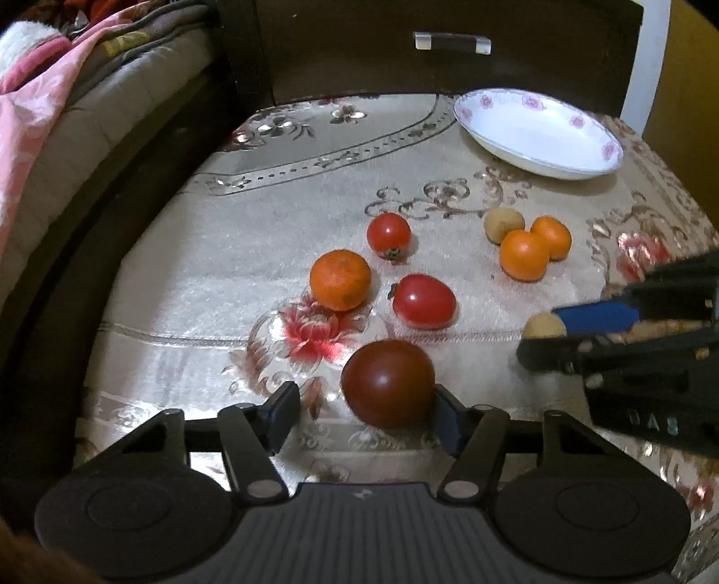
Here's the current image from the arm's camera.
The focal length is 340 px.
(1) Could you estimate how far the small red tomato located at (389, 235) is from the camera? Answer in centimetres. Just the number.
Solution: 19.7
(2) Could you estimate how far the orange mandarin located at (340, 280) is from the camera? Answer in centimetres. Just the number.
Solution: 17.5
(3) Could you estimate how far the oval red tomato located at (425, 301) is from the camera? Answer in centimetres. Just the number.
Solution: 16.8
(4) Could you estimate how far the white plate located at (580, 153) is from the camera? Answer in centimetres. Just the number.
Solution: 26.4
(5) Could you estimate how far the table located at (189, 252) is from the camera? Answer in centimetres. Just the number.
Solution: 22.1
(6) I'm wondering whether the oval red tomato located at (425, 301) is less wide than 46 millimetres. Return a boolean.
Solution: True
